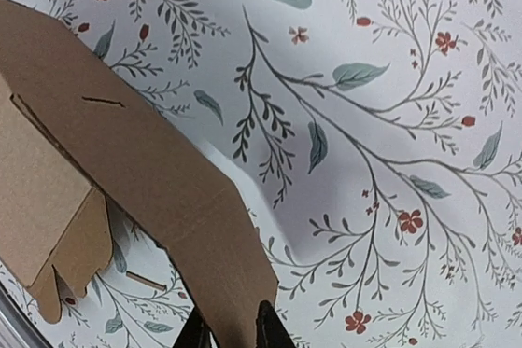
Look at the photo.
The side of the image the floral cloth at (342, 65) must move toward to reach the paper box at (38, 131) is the left.
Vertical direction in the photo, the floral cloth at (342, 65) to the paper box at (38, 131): down.
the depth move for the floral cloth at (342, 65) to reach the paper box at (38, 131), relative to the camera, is closer
